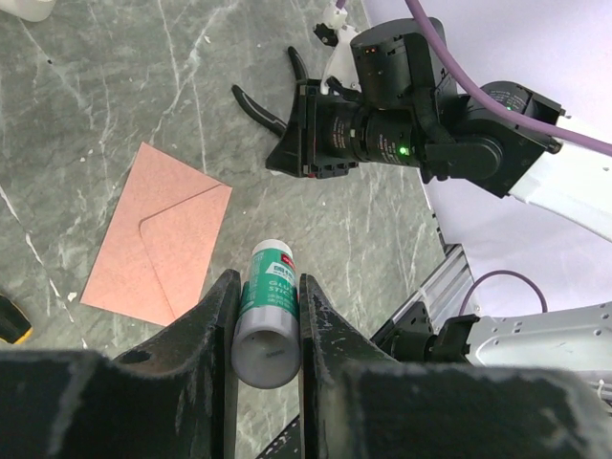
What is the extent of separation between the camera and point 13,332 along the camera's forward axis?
0.296 metres

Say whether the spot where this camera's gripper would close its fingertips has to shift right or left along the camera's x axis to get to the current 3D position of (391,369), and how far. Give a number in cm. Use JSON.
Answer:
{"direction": "right", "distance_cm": 1.8}

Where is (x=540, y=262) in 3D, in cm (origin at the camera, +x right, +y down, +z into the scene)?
(41.8, 5.9, 74.5)

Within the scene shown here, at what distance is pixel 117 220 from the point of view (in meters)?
0.379

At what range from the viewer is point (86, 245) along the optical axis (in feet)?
1.180

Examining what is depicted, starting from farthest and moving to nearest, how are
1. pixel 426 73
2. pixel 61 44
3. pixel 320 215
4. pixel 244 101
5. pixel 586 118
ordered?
pixel 586 118
pixel 320 215
pixel 244 101
pixel 61 44
pixel 426 73

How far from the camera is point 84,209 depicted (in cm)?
36.2

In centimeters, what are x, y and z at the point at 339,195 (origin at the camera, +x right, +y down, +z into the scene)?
(4.8, -4.9, 60.0)

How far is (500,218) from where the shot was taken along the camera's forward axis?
0.760m

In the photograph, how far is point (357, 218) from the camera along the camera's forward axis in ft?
2.041

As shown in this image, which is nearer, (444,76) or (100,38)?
(444,76)

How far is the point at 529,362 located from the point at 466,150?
290mm

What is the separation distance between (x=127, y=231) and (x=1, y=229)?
3.93 inches

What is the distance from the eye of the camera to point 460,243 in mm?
831

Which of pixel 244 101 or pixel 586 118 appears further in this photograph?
pixel 586 118

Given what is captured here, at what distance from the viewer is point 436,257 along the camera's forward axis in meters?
0.768

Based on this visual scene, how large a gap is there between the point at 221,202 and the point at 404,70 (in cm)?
23.7

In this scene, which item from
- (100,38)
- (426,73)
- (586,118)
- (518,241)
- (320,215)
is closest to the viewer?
(426,73)

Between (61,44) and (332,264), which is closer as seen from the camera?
(61,44)

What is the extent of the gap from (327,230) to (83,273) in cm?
31.7

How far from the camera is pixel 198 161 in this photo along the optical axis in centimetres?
44.7

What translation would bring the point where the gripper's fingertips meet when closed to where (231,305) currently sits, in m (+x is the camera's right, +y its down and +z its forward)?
(-0.009, 0.002, -0.037)

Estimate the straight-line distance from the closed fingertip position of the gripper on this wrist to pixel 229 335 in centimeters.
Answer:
6.1

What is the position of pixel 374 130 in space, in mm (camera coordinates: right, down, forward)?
(61, -89, 373)

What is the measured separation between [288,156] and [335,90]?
95mm

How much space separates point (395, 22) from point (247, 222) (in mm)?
259

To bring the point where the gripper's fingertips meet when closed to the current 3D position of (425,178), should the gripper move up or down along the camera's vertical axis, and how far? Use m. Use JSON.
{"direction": "up", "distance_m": 0.066}
